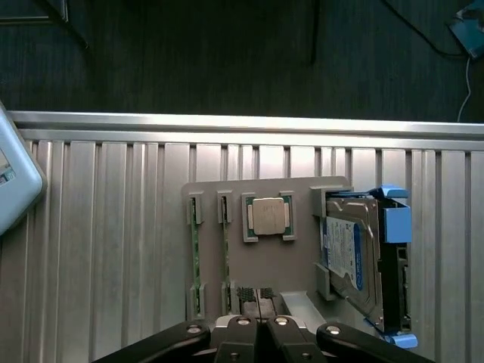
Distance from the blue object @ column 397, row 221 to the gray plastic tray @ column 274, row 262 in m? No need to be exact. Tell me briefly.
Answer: Just about 0.18 metres.
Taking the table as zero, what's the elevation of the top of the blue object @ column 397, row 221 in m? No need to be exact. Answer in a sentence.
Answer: It reaches 0.16 metres.
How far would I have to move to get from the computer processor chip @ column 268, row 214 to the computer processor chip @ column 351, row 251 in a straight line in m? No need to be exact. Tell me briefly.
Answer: About 0.11 metres, straight-line.
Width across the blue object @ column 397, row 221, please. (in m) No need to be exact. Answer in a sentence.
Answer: That'd be about 0.02 metres.
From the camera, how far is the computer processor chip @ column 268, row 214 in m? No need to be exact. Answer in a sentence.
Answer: It's roughly 0.35 metres from the lens.
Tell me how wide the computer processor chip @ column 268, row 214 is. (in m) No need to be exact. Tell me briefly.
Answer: 0.04 metres
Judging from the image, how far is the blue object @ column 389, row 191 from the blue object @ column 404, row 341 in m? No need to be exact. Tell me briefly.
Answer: ~0.11 metres
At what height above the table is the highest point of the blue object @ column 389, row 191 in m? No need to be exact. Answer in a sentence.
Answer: Its top is 0.17 metres up.
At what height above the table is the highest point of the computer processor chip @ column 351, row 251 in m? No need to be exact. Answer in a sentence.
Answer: It reaches 0.15 metres.
